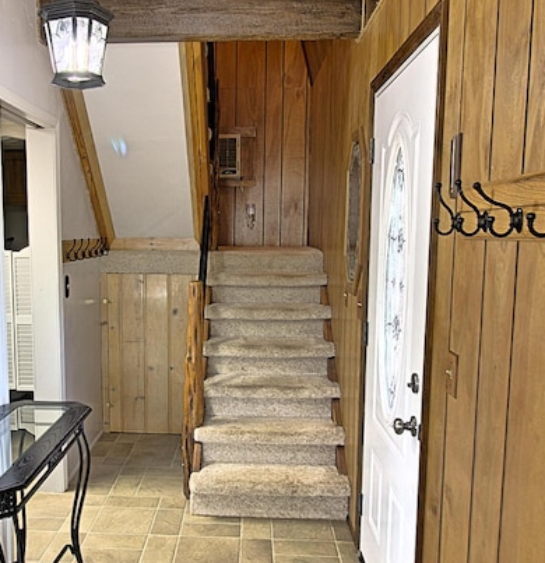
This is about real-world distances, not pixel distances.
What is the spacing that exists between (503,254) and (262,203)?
499 centimetres

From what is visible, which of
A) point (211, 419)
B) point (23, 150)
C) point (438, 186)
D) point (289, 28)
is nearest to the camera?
point (438, 186)

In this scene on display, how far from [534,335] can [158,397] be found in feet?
13.7

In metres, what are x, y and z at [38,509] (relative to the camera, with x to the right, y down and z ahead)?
(-1.40, 1.36, 3.49)

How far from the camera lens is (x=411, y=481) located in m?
2.13

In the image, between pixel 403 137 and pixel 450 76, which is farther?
pixel 403 137

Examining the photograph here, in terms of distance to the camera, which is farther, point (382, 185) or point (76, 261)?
point (76, 261)

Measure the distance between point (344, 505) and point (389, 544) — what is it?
99 centimetres

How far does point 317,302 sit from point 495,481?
3.17 m

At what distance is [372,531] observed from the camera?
9.08ft

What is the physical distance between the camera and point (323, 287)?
453 cm

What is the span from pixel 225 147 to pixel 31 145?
2.76 m

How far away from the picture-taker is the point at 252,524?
132 inches

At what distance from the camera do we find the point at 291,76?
20.4 feet

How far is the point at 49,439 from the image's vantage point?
229 cm

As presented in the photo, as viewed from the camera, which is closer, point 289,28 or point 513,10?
point 513,10

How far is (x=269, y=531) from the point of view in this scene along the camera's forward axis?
3.28 meters

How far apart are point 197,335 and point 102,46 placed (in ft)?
6.44

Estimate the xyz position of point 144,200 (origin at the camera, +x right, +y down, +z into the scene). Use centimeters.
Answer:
(-97, -60, 456)

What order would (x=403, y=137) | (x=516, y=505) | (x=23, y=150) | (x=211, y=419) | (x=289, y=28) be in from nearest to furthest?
(x=516, y=505) < (x=403, y=137) < (x=289, y=28) < (x=211, y=419) < (x=23, y=150)

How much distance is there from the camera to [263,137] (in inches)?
246

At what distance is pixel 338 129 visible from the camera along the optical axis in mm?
4033

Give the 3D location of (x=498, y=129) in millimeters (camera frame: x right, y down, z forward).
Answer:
(519, -350, 1462)
